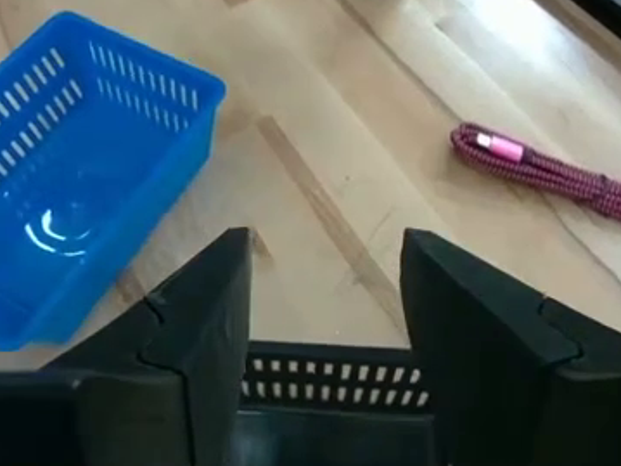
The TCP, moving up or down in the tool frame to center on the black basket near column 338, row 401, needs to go 0.124 m down.
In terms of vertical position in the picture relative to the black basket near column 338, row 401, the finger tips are further up.
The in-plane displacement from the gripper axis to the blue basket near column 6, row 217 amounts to 0.161 m to the left and 0.080 m down.
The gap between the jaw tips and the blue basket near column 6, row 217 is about 0.253 m.
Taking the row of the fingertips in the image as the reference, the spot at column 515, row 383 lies below it.
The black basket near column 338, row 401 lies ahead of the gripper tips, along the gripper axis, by 0.092 m.
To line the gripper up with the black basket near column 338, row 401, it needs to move 0.012 m to the right.
